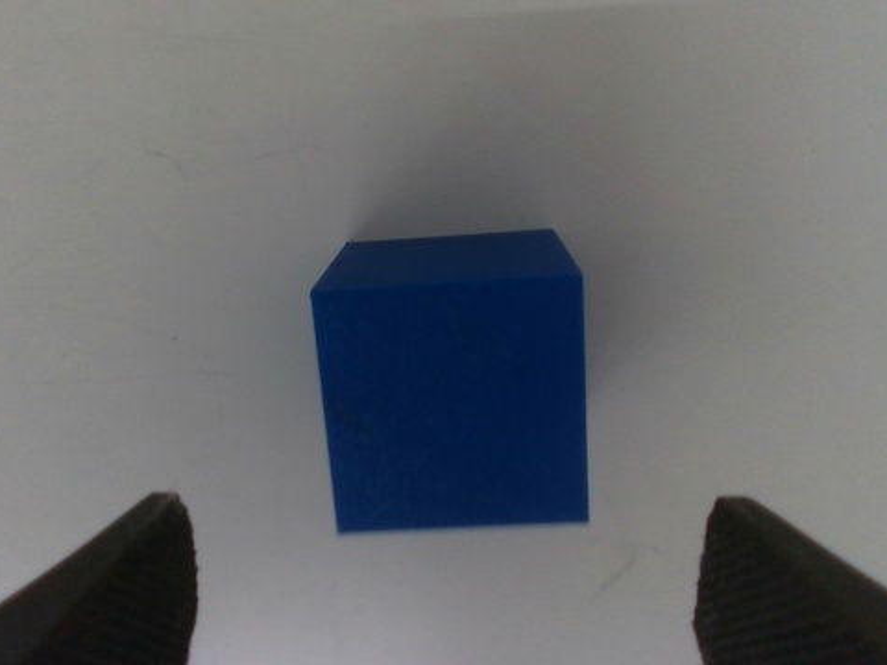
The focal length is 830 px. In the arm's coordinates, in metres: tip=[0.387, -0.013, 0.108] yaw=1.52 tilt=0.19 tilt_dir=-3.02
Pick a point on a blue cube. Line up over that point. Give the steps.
Blue cube: pixel (446, 313)
Going straight down, the gripper lands at: (440, 479)
Gap right in the picture ≈ 0.001 m
Gap up in the picture ≈ 0.031 m
Picture right, in the arm's axes = (cos(yaw), sin(yaw)) = (cos(1.52), sin(1.52)) = (0.051, 0.999)
Picture up, in the arm's axes = (-sin(yaw), cos(yaw)) = (-0.999, 0.051)
Move = gap right × picture right + gap up × picture up = 0.001 × (0.051, 0.999) + 0.031 × (-0.999, 0.051) = (-0.031, 0.003) m
Goal = tip + move = (0.387, -0.013) + (-0.031, 0.003) = (0.356, -0.010) m
Length of the move = √((-0.031)² + 0.003²) = 0.031 m
Lined up already (within 0.02 m)? 0.031 ≥ 0.02, so no
